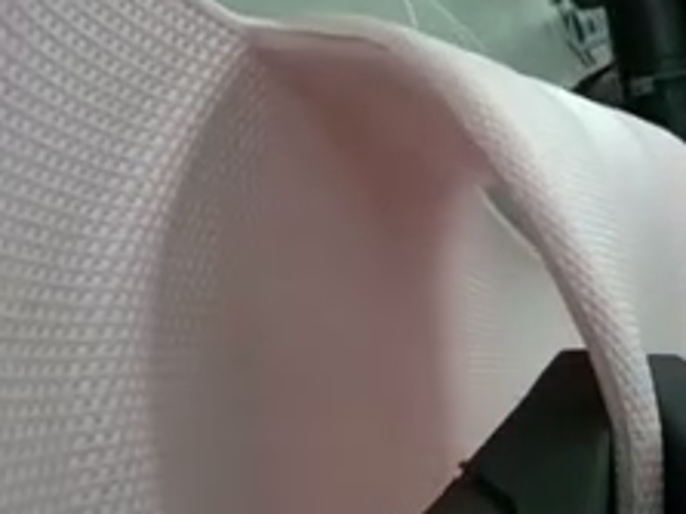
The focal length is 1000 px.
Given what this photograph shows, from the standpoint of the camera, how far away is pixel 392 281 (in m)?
0.15

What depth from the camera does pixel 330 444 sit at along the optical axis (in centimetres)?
14.9

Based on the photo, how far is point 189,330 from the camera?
13.3cm

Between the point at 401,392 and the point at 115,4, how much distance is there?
6.9cm

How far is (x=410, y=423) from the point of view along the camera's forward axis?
0.498 ft

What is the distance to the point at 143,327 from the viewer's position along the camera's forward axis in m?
0.13

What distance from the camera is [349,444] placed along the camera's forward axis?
0.15 m

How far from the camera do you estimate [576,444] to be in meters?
0.08

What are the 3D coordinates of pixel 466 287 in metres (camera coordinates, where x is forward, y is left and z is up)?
(0.150, -0.019, -0.005)

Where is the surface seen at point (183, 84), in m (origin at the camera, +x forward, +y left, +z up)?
(0.124, 0.018, 0.021)

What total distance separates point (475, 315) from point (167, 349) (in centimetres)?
4.7

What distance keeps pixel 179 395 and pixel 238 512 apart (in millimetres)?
20

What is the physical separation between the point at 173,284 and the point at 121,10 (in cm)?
3.4

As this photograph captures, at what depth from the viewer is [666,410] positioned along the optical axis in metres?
0.09

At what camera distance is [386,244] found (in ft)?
0.47

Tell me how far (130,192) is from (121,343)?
0.02 metres

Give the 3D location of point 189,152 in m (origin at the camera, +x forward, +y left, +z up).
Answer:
(0.127, 0.018, 0.013)
